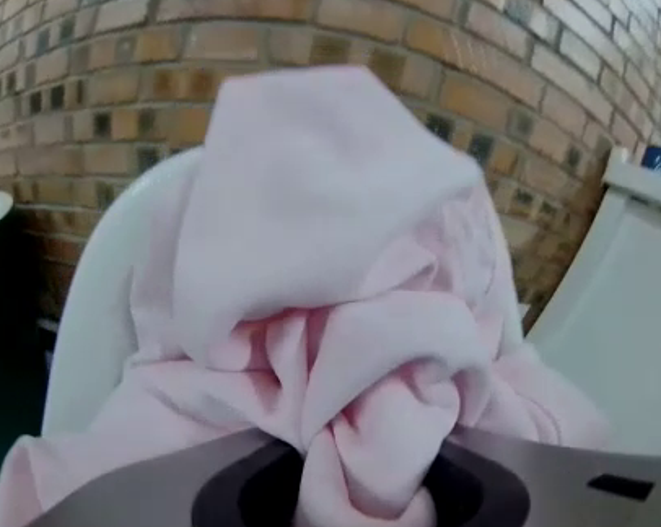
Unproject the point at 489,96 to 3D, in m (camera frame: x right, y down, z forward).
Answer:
(0.244, -0.276, 0.311)

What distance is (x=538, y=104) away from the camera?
30.6 cm

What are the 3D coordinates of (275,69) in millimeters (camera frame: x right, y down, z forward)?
(-81, -275, 303)

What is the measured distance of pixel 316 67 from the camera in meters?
0.303

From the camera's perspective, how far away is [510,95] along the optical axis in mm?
306

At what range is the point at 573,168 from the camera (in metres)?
0.350

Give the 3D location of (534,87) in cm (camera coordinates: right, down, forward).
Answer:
(33.6, -31.6, 29.4)

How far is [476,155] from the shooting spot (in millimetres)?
355

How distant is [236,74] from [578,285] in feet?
2.405

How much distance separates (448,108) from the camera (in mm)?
325

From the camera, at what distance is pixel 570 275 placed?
0.396 m

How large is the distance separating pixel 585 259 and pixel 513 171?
259mm

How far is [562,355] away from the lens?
1.241 ft

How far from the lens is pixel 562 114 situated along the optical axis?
1.010ft
